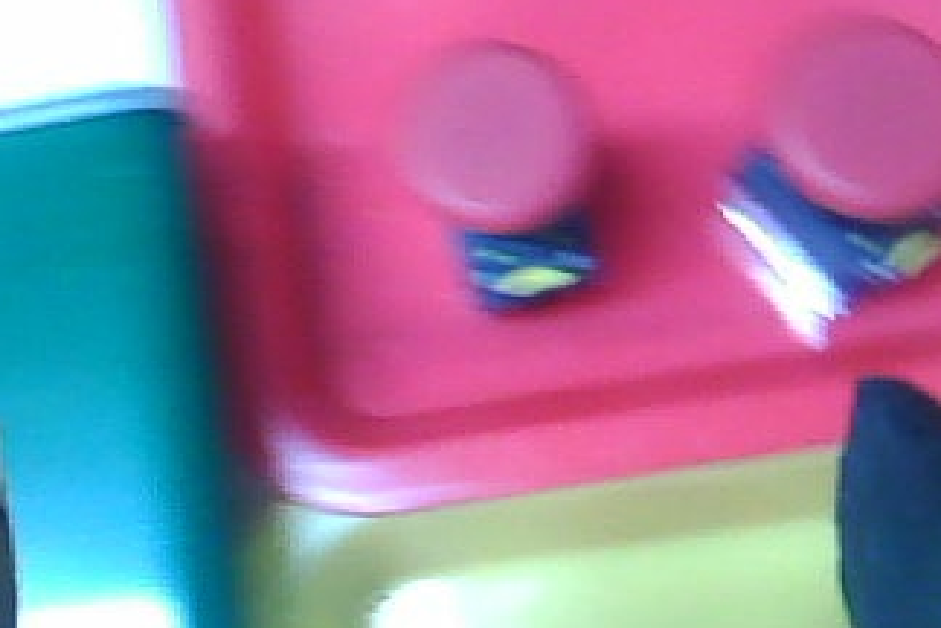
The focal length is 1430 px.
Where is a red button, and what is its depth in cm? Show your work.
Pixel: (498, 152)
Edge pixels: (403, 118), (594, 156)
Size in the image = sqrt((594 - 403)**2 + (156 - 118)**2) = 195 px
Physical size ~ 3.7 cm
Distance from the camera = focal length * physical size / size in the image = 1430 * 3.7 / 195 = 27.1 cm
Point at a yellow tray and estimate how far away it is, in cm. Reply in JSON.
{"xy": [666, 609], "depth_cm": 31.5}
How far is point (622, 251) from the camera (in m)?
0.34
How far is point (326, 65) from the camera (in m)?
0.36
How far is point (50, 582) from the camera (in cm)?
26.3
